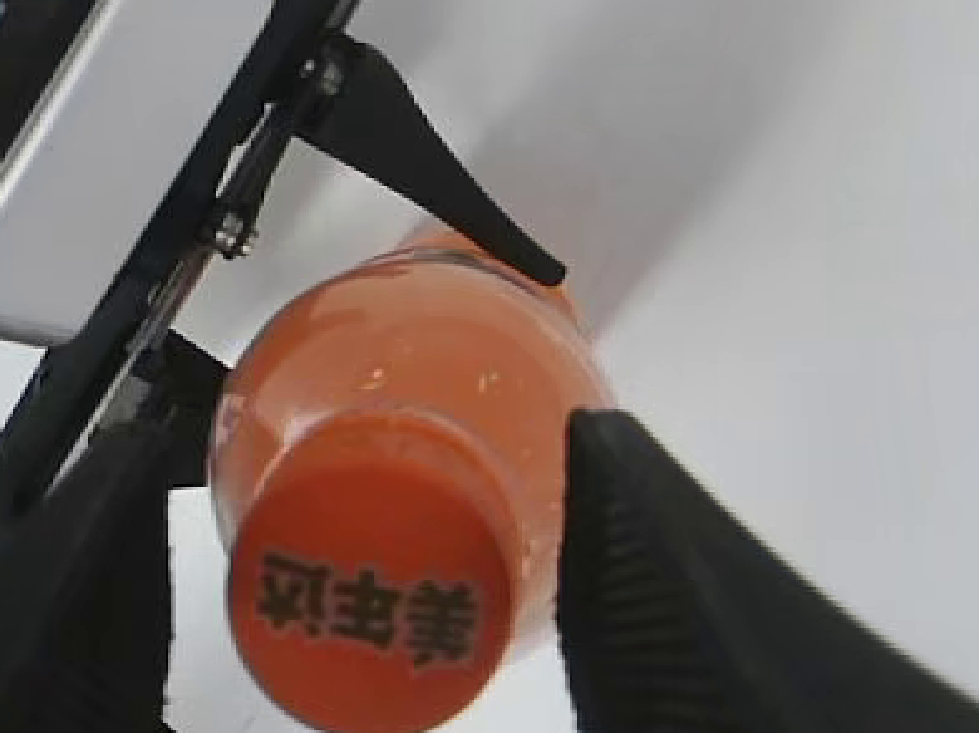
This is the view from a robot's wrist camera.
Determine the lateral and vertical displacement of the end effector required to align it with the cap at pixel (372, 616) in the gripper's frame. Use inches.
0.0 inches to the right, 0.3 inches down.
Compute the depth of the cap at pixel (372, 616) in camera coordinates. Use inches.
4.6 inches.
